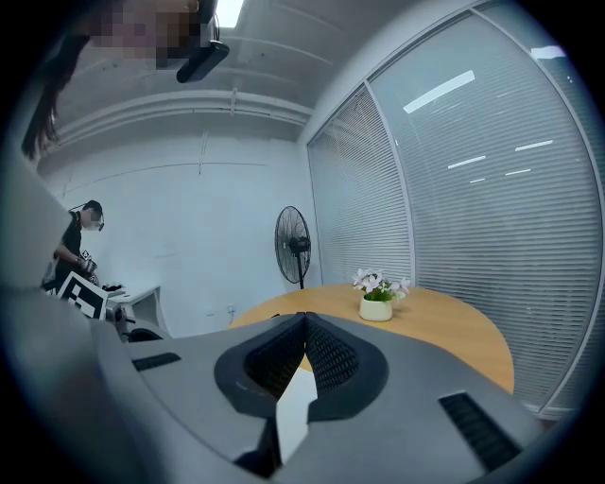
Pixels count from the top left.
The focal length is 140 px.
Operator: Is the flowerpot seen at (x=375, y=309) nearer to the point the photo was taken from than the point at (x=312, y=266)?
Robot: Yes
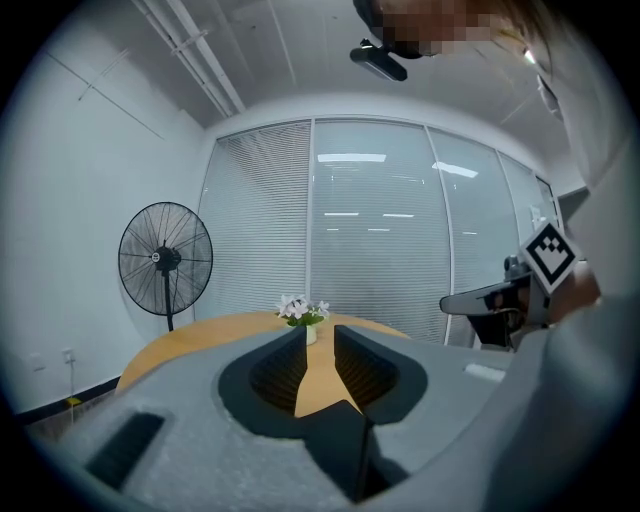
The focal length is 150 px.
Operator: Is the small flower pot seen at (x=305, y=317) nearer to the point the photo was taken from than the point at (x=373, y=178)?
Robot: Yes
